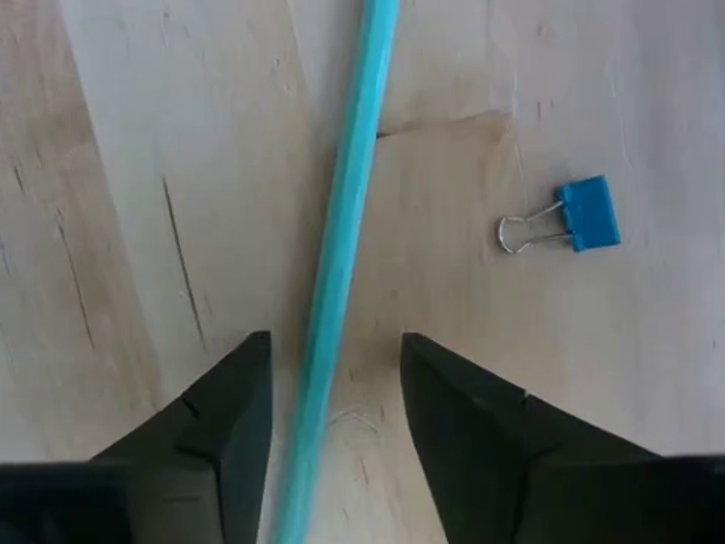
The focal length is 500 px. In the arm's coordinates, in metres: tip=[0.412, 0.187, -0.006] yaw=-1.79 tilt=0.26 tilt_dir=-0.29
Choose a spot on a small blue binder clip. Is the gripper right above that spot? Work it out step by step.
Small blue binder clip: at (583, 197)
Where the gripper would land: (349, 355)
Gap right in the picture ≈ 0.049 m
Gap up in the picture ≈ 0.036 m
Picture right, in the arm's axes = (cos(yaw), sin(yaw)) = (cos(-1.79), sin(-1.79)) = (-0.217, -0.976)
Picture up, in the arm's axes = (-sin(yaw), cos(yaw)) = (0.976, -0.217)
Move = gap right × picture right + gap up × picture up = 0.049 × (-0.217, -0.976) + 0.036 × (0.976, -0.217) = (0.025, -0.056) m
New position = tip + move = (0.412, 0.187) + (0.025, -0.056) = (0.437, 0.131) m
Distance to move = √(0.025² + (-0.056)²) = 0.061 m
Lined up (within 0.02 m)? 0.061 ≥ 0.02, so no
